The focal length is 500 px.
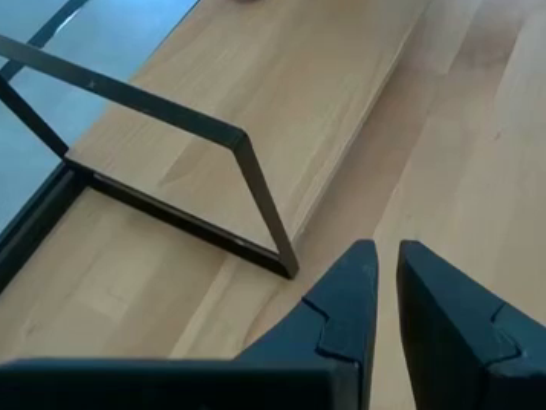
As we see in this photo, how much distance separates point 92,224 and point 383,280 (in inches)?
9.69

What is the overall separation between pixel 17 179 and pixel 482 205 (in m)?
1.509

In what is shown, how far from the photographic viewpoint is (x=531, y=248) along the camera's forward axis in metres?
0.357

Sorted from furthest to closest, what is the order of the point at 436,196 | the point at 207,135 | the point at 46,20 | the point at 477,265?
the point at 46,20 > the point at 436,196 > the point at 477,265 > the point at 207,135

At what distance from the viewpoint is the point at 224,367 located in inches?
1.39

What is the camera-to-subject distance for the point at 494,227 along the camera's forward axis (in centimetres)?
37.1

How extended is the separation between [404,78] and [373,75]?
67 millimetres

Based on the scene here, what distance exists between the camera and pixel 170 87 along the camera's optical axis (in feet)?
1.423

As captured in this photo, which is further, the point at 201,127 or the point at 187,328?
the point at 187,328

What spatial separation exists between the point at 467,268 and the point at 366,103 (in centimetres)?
15.2

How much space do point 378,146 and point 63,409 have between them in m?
0.409

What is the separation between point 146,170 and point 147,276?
0.271 feet

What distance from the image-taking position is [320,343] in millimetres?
63

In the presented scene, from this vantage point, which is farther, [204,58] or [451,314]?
[204,58]

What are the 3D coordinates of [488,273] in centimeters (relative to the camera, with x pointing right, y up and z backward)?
(16.1, -5.1, -35.5)

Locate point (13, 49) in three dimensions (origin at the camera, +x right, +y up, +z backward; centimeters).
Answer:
(-13.3, 8.1, -27.3)

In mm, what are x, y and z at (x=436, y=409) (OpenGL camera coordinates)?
(25, -32, -75)

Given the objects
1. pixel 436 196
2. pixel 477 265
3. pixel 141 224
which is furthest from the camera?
pixel 141 224

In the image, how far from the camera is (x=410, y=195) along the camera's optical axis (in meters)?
0.399

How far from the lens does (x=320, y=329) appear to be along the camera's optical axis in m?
0.067

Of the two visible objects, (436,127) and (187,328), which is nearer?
(187,328)

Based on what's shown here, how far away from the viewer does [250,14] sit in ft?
1.513

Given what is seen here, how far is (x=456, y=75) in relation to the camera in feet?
1.471
